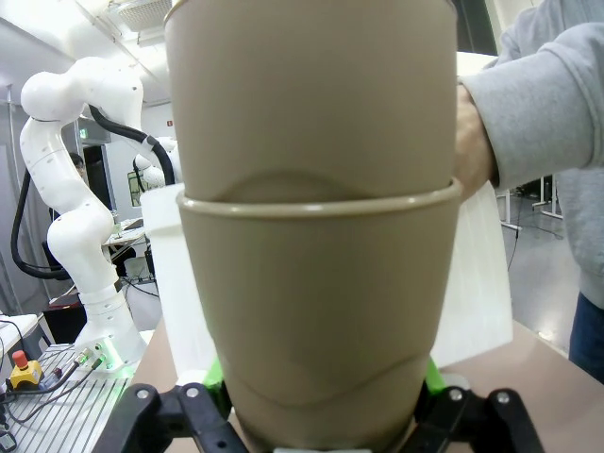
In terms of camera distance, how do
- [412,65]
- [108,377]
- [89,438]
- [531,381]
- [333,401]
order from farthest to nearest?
[108,377], [89,438], [531,381], [333,401], [412,65]

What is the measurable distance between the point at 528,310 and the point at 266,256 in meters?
2.258

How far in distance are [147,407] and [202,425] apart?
0.017 m

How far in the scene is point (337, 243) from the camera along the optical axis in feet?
0.209

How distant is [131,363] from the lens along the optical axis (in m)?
0.765

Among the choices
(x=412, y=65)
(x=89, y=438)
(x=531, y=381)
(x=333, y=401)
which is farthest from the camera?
(x=89, y=438)

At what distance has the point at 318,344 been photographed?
2.87 inches

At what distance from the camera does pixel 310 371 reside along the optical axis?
76 mm

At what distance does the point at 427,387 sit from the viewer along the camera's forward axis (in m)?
0.096

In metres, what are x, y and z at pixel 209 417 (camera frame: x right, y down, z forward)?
(-0.024, 0.050, 0.084)

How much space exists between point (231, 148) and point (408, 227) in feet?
0.124

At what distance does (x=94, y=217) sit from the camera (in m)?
0.709

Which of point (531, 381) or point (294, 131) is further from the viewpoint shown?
point (531, 381)

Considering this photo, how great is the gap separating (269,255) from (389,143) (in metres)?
0.031

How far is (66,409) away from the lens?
590mm

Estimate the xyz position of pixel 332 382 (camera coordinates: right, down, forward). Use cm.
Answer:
(0.9, 3.5, 7.7)

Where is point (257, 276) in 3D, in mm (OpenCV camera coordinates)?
(-8, 8, 70)

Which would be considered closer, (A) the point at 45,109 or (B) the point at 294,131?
(B) the point at 294,131

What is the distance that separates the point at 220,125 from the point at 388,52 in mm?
35

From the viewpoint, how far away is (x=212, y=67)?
0.060 metres

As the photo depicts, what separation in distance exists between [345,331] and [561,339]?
2.012m

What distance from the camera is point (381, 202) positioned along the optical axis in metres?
0.062

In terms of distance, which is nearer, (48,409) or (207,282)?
(207,282)
